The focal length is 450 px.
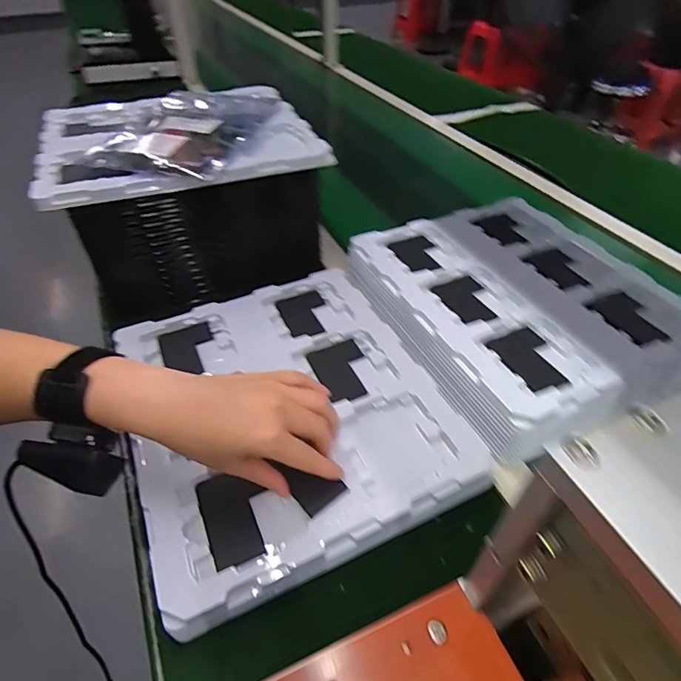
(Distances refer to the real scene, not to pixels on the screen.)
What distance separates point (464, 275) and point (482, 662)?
15.17 inches

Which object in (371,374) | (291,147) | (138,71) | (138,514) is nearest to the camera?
(138,514)

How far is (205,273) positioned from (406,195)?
2.226ft

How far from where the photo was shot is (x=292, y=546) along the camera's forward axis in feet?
1.08

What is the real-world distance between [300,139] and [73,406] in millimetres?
406

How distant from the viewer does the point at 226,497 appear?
367 mm

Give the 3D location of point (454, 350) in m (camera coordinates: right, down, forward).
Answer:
(0.110, 0.010, 0.428)

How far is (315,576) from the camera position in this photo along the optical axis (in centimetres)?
34.4

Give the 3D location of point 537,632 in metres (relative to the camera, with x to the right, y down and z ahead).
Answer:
(0.091, 0.135, 0.206)

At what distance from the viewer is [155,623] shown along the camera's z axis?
0.33 m

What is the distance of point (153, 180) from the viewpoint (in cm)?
45.2

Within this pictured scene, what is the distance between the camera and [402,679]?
0.21 m

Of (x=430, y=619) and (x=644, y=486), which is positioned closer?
(x=644, y=486)

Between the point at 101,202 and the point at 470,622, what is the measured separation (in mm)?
473

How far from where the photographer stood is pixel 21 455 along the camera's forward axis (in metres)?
0.32

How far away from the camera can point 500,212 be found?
62.1 centimetres

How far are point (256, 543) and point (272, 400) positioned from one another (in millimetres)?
115

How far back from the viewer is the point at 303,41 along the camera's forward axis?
5.164ft

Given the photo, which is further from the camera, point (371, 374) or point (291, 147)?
point (291, 147)

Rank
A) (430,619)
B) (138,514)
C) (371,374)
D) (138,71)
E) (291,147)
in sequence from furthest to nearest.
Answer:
(138,71) → (291,147) → (371,374) → (138,514) → (430,619)

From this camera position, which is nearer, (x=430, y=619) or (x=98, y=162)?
(x=430, y=619)

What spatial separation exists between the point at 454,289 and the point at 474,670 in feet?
1.22

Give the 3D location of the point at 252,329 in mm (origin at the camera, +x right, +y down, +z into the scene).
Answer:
(-98, -12, 494)
